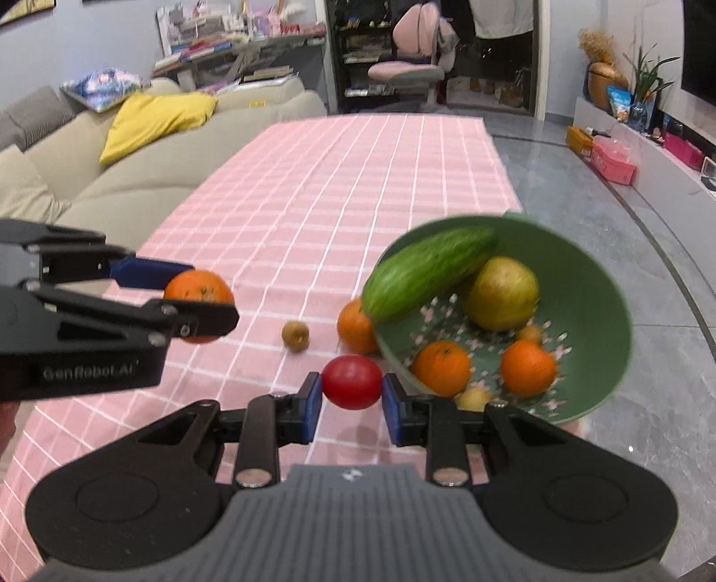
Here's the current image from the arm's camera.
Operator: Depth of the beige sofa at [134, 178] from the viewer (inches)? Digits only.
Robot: 28.8
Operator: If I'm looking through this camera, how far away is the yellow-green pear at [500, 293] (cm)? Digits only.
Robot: 24.4
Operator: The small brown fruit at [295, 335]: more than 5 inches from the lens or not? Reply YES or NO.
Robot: YES
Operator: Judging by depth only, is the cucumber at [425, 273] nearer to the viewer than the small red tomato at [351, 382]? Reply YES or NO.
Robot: NO
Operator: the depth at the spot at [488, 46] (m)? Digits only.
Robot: 2.408
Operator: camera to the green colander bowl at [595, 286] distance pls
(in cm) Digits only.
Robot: 21.9
